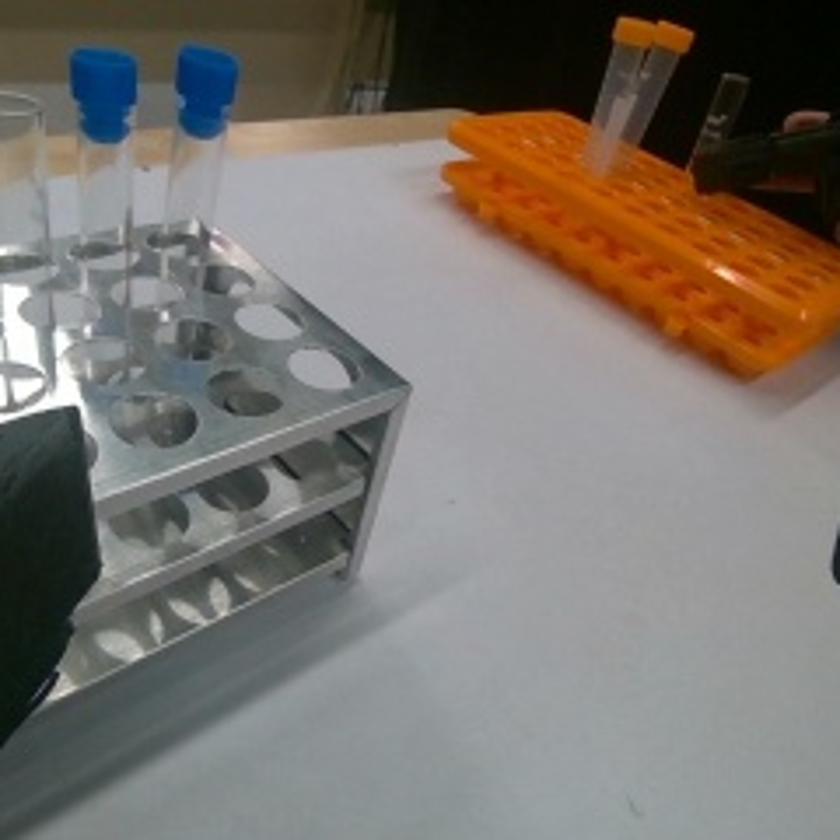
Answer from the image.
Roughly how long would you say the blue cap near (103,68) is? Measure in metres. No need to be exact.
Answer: 0.02
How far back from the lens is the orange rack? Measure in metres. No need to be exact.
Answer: 0.37
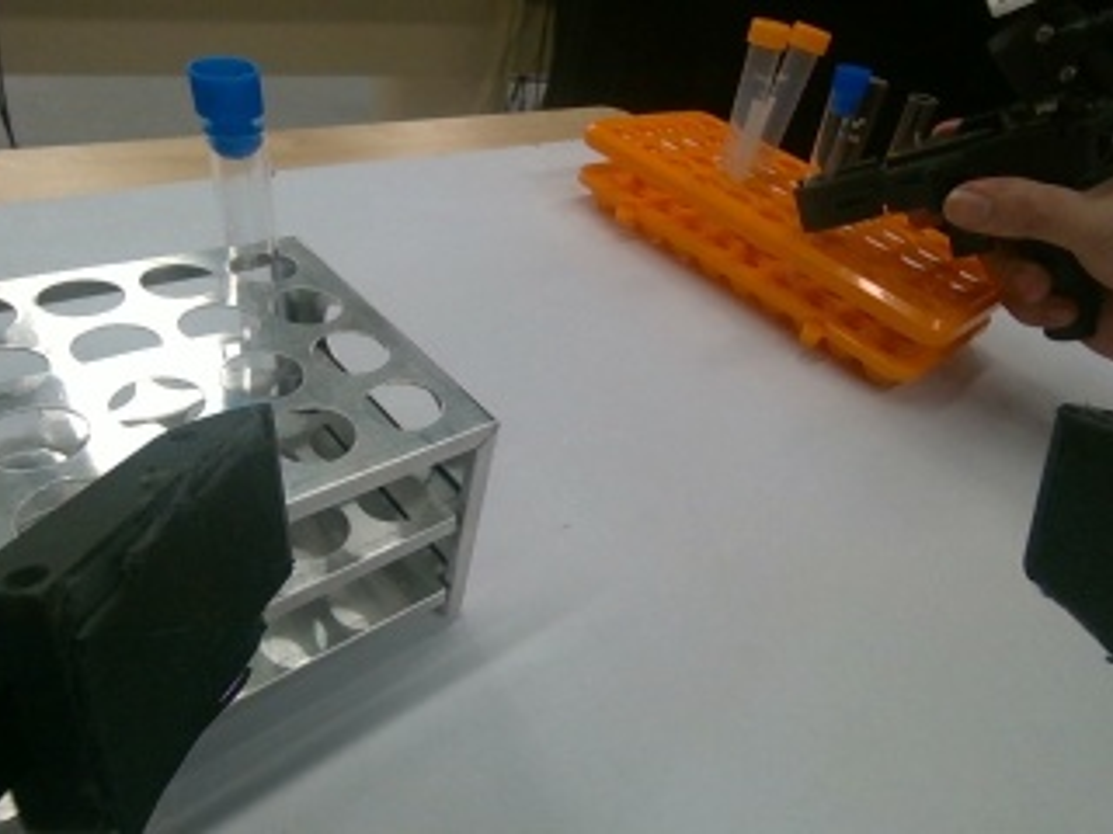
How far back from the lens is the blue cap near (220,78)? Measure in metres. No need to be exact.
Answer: 0.17
